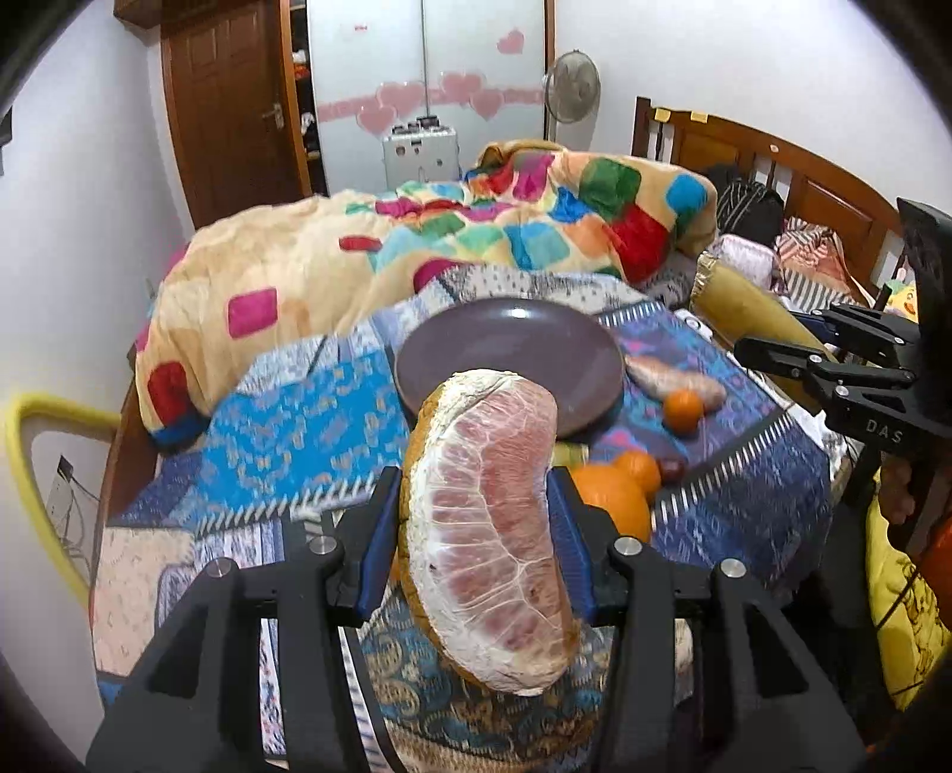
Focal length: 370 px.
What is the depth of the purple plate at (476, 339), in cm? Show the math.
Physical size ~ 19.5 cm
Edge pixels: (397, 351), (624, 377)
Size in the image = sqrt((624 - 397)**2 + (377 - 351)**2) = 228 px
Depth = focal length * physical size / size in the image = 370 * 19.5 / 228 = 31.6 cm
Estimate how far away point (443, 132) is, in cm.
141.5
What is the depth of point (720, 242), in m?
0.820
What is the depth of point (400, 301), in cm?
49.1
